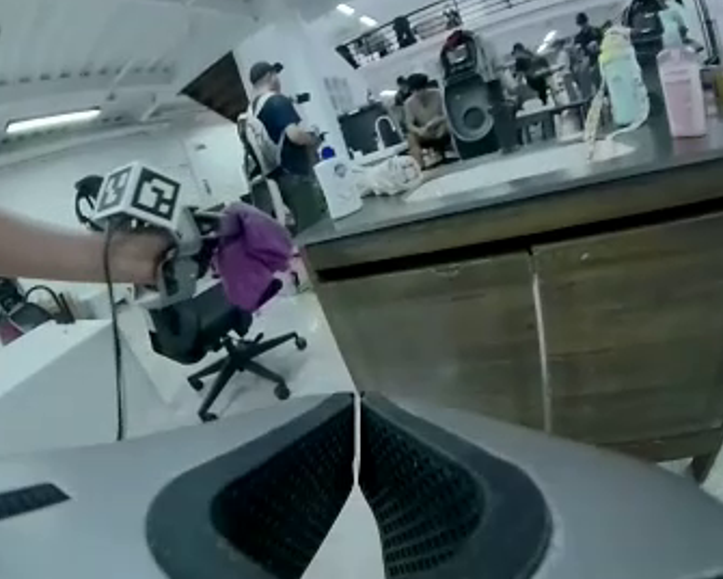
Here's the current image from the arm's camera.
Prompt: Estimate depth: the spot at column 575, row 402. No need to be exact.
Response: 21 inches

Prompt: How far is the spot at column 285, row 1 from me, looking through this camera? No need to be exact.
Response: 99 inches

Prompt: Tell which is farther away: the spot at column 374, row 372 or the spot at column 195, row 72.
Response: the spot at column 195, row 72

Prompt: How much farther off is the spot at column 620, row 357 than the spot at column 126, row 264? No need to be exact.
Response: 5 inches

